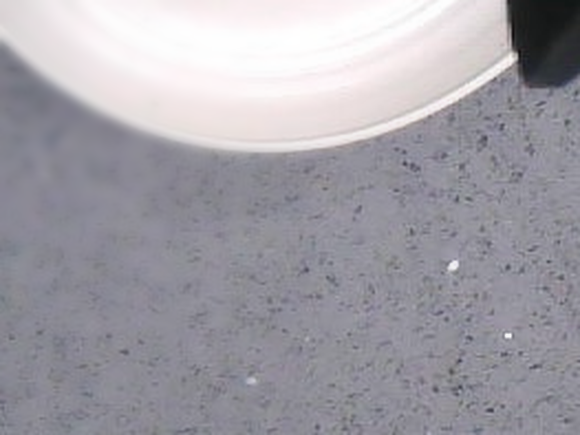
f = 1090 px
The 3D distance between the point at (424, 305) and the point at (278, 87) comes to 109 millimetres.
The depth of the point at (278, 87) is 327 millimetres.
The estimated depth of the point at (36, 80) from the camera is 339 millimetres.
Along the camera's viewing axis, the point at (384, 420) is 421 millimetres out.
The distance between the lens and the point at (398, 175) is 366 millimetres.
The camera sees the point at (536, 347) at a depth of 408 millimetres.
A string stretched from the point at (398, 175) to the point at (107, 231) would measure 99 millimetres.
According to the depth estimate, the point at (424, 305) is 394 millimetres from the camera.
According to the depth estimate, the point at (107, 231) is 368 millimetres from the camera.
